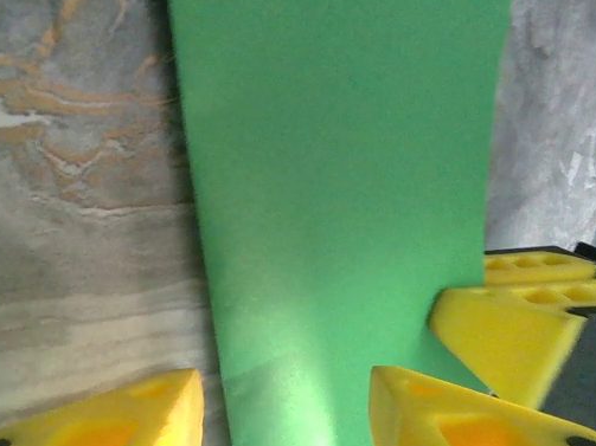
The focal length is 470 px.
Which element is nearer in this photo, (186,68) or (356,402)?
(186,68)

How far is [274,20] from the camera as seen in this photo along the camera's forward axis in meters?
0.08

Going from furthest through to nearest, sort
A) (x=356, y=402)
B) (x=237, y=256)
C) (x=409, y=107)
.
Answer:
1. (x=356, y=402)
2. (x=409, y=107)
3. (x=237, y=256)

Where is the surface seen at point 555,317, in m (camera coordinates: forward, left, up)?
(0.131, -0.071, -0.026)

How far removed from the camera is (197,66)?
2.92 inches

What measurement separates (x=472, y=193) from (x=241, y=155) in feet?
0.29

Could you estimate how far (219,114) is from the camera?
81mm

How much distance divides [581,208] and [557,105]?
19.7 cm

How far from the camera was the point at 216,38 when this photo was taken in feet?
0.24

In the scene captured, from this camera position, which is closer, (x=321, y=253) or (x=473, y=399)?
(x=473, y=399)

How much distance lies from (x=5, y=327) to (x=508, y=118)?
18.5 centimetres

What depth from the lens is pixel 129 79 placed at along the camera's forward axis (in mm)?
67

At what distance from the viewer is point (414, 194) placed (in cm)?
13.0

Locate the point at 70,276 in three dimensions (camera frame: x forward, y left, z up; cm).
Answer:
(7.1, 3.6, -0.8)

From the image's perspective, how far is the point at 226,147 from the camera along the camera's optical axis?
0.277ft

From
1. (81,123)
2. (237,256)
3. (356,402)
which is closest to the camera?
(81,123)

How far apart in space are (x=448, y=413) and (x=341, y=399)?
73 millimetres

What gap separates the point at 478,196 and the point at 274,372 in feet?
0.28

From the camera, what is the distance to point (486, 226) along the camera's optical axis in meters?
0.22

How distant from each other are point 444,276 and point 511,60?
8.2 cm

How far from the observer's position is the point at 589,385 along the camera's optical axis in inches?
5.29

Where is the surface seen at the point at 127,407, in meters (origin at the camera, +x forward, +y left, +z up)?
(0.072, 0.027, -0.029)

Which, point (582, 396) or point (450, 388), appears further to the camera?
point (582, 396)
